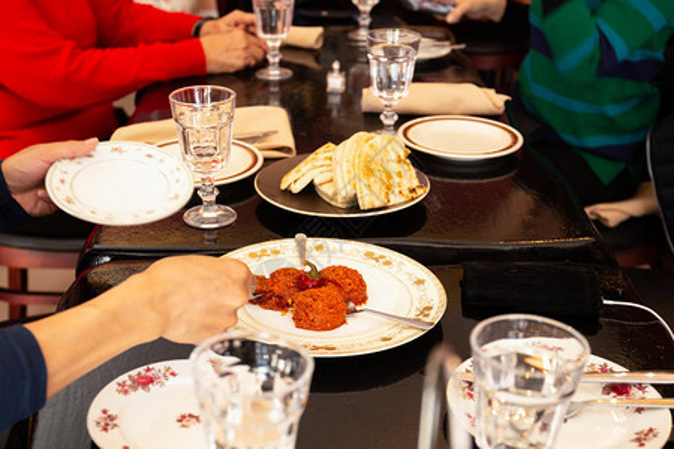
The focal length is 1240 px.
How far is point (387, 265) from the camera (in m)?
1.412
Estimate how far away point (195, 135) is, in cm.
153.8
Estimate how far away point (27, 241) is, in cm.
198.1
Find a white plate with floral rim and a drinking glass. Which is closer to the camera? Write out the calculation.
White plate with floral rim: pixel (382, 294), depth ≈ 136.9 cm
Drinking glass: pixel (205, 145), depth ≈ 154.4 cm
Comparison: 136.9 < 154.4
Closer: white plate with floral rim
